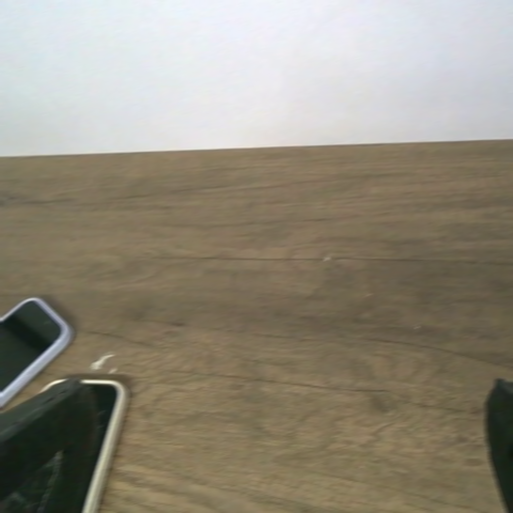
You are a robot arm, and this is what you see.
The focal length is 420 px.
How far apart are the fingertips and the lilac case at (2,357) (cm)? 38.3 cm
